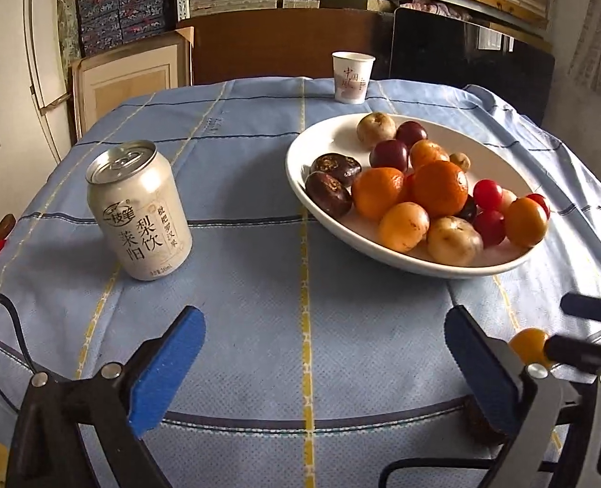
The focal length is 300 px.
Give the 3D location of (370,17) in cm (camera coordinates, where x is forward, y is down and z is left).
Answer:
(95.8, -96.4, -28.0)

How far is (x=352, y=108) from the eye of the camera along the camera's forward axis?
445 millimetres

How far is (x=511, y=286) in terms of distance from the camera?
19.8cm

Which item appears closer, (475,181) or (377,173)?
(377,173)

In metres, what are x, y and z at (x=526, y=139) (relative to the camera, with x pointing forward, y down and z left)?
(0.402, -0.191, -0.417)

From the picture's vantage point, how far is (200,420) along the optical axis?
5.51 inches

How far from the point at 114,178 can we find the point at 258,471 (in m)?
0.183

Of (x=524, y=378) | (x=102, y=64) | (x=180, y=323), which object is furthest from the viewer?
(x=102, y=64)

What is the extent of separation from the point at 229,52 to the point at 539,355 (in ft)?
4.428

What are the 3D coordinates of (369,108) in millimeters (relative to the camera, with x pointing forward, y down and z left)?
(447, -227, -113)

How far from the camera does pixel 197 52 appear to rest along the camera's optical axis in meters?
1.025

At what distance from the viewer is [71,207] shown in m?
0.261

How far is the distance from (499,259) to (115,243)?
0.928 ft

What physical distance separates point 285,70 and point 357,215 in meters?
1.141

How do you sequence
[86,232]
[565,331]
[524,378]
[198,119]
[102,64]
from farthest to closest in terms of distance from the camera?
[102,64] > [198,119] > [86,232] > [565,331] > [524,378]

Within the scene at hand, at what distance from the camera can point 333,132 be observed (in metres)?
0.317

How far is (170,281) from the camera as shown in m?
0.207

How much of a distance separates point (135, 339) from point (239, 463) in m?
0.106

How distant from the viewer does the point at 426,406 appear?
0.468 feet

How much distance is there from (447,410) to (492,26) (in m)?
1.582

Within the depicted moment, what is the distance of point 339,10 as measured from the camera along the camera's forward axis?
3.094 ft

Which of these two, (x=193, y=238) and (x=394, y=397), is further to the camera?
(x=193, y=238)
